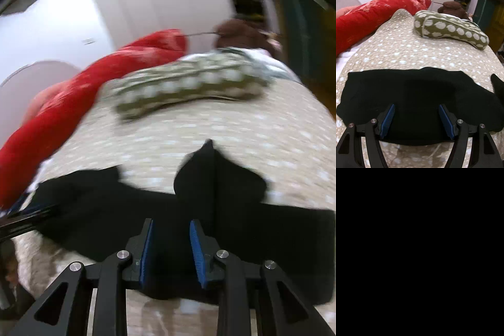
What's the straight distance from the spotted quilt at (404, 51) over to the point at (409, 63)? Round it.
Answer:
2 inches
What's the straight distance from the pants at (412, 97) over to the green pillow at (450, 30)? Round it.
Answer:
12 inches
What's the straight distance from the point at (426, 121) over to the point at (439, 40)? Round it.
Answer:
12 inches
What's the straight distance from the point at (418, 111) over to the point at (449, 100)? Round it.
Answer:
2 inches
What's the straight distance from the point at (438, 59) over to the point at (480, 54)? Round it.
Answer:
11 inches
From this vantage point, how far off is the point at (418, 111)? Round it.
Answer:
5 inches
